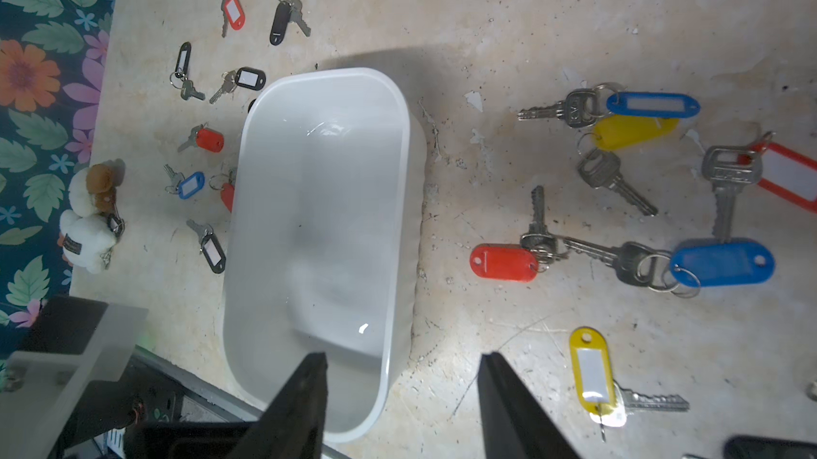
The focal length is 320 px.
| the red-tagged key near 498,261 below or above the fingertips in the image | above |
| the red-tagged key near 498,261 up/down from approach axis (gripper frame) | 6.3 cm down |
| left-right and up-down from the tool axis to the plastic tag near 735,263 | 19.6 cm right, 2.9 cm down |
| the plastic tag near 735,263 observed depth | 18.3 cm |
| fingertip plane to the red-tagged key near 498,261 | 13.0 cm |
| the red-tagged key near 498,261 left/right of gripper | right |
